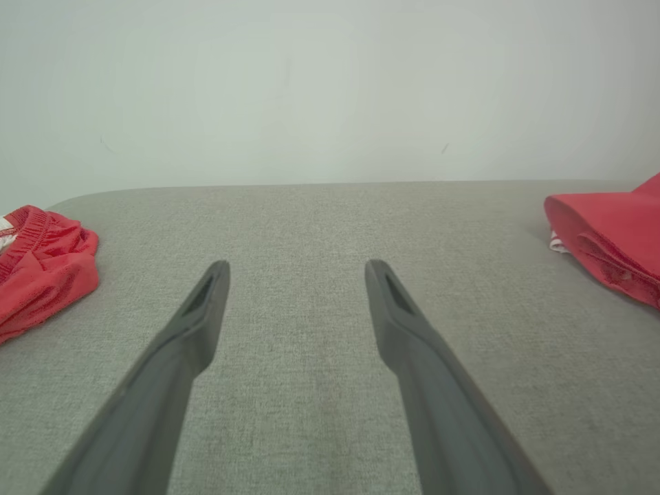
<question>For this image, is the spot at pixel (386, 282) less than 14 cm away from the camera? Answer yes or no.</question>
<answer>yes</answer>
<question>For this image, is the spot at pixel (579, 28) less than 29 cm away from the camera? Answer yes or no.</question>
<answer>no</answer>
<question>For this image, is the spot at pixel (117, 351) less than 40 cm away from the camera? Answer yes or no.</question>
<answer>yes</answer>
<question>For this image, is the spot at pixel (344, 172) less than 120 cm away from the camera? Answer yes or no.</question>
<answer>yes</answer>
